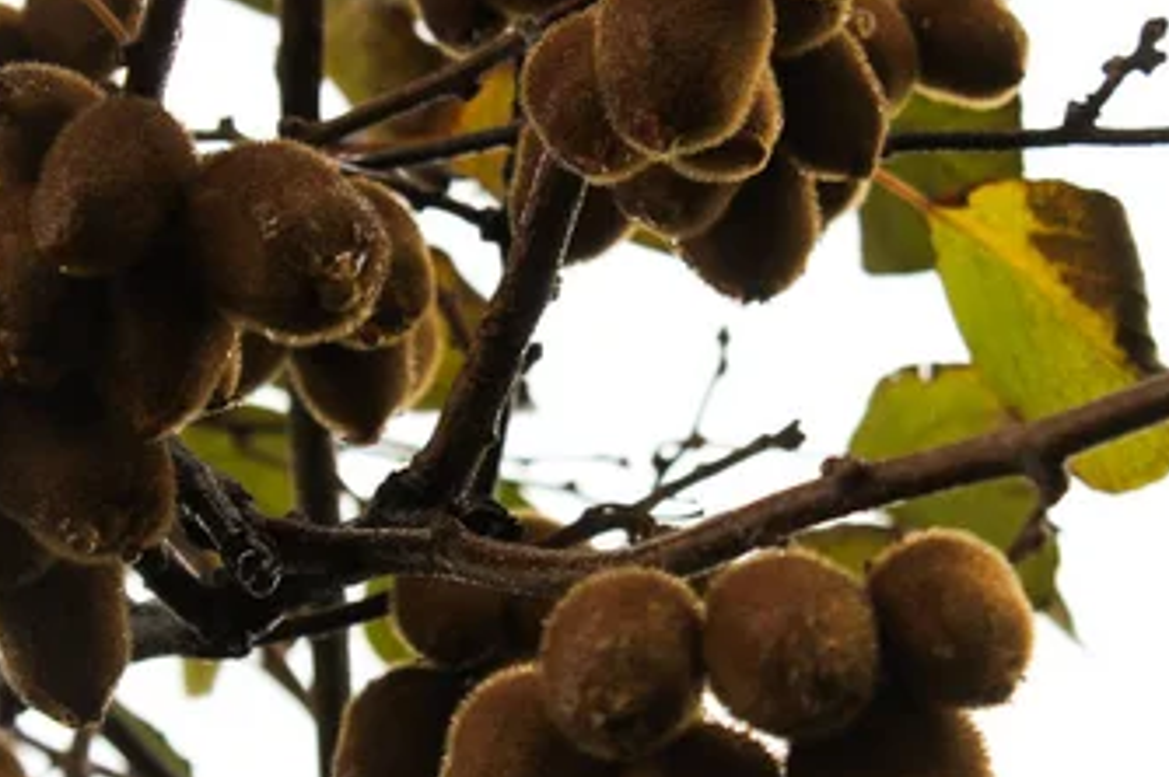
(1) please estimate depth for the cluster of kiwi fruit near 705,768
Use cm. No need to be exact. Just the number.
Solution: 77
